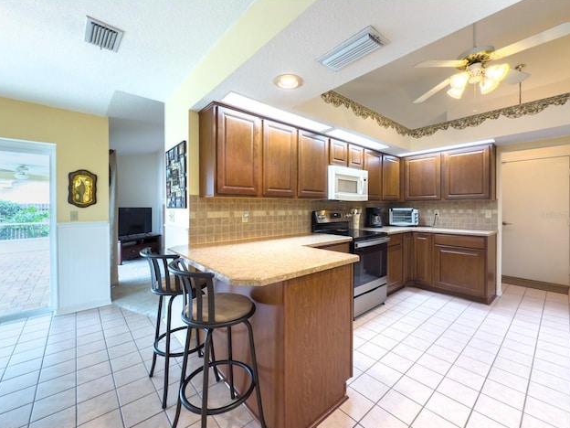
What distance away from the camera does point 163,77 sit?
2169mm

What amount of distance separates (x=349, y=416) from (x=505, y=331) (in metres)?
2.16

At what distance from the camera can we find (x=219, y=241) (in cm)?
239

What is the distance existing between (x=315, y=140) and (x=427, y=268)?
2.60m

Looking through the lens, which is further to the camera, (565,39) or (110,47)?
(565,39)

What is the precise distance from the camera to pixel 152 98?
259 centimetres

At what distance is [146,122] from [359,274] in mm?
3577

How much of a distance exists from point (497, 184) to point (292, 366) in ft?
12.8

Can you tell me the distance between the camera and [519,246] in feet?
13.9

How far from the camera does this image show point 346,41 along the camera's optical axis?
1301 mm

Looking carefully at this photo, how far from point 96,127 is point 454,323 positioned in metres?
4.98

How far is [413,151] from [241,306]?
378 centimetres

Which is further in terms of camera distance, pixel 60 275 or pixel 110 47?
pixel 60 275

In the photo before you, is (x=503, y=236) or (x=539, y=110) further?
(x=503, y=236)

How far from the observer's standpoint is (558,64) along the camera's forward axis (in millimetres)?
2839

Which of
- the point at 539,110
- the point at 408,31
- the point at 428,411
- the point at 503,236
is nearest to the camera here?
the point at 408,31

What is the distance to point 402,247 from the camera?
3.71 m

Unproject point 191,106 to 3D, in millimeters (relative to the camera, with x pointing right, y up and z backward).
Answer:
(-825, 945, -2146)

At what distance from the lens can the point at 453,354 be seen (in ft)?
7.07

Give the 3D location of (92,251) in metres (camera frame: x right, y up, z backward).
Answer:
(-2.51, -0.48, -3.16)

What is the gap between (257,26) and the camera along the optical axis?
1.38 m

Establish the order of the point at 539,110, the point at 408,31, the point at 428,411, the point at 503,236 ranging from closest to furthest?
the point at 408,31, the point at 428,411, the point at 539,110, the point at 503,236

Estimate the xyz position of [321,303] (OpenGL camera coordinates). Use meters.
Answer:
(0.22, -0.53, -1.46)
